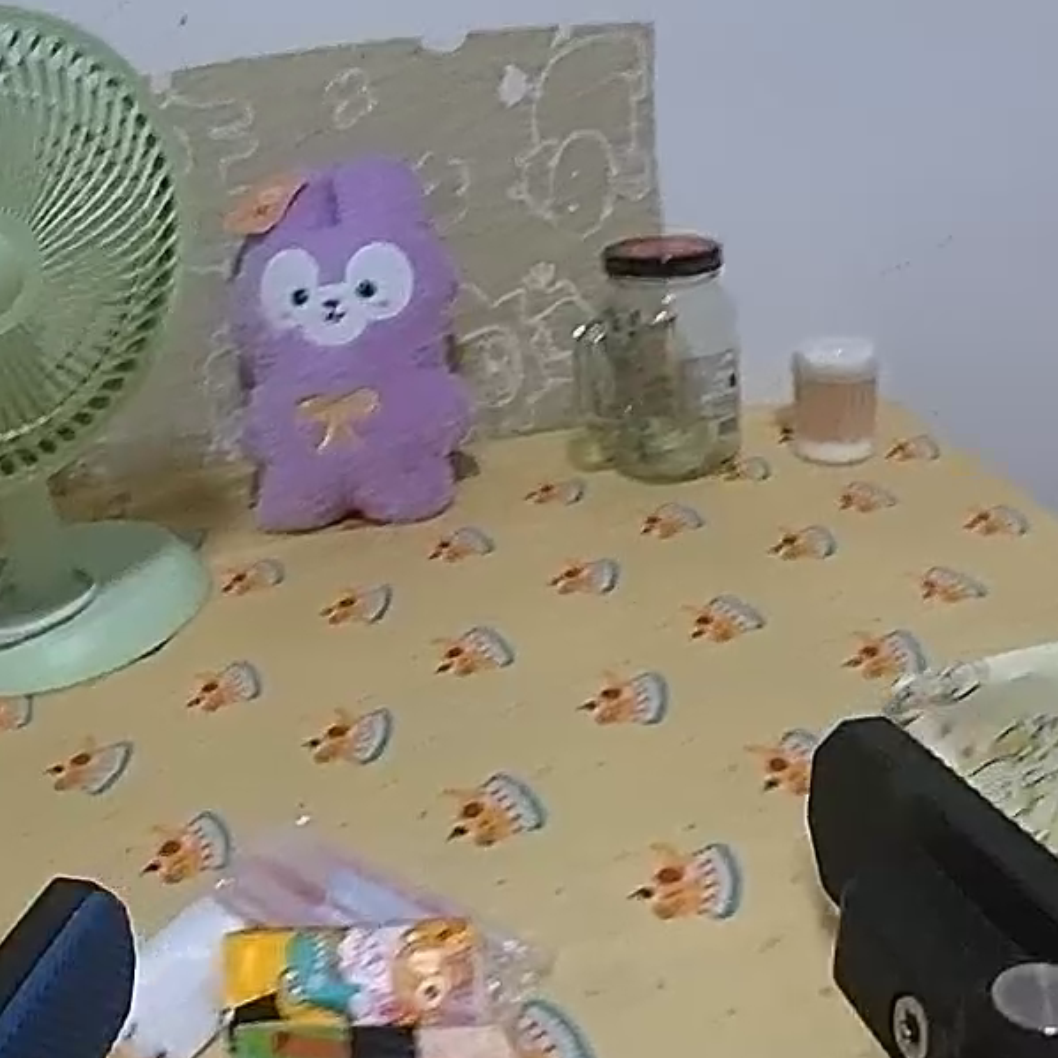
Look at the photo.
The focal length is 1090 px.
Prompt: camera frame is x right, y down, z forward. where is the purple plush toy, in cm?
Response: (-13.1, -17.5, 61.4)

